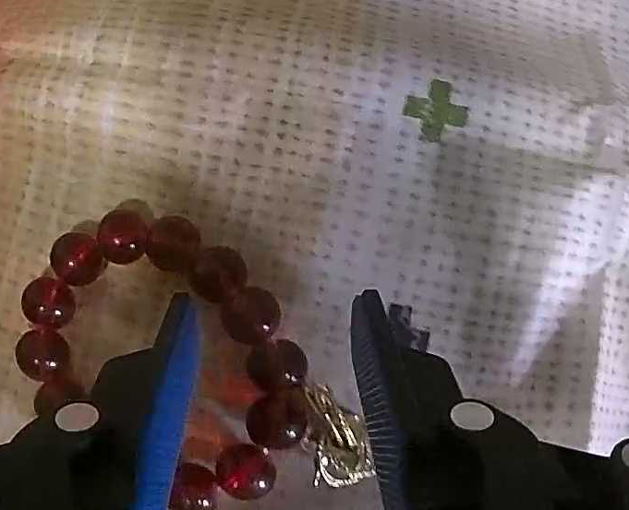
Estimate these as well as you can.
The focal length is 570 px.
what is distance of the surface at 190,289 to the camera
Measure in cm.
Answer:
13.4
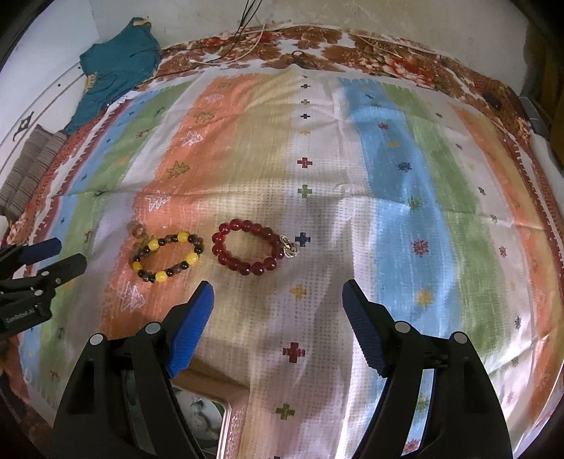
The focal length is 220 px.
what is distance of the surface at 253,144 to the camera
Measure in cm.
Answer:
29.9
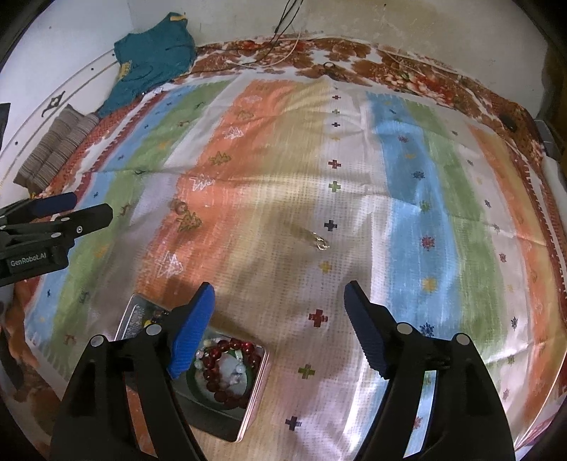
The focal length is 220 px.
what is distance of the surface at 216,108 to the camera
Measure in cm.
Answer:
42.4
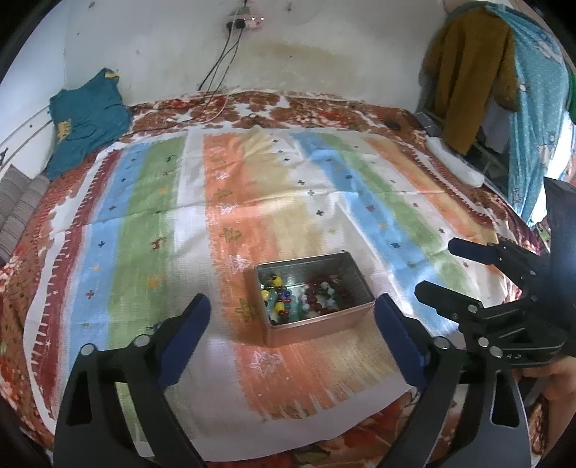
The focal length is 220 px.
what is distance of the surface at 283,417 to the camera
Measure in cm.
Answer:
18.0
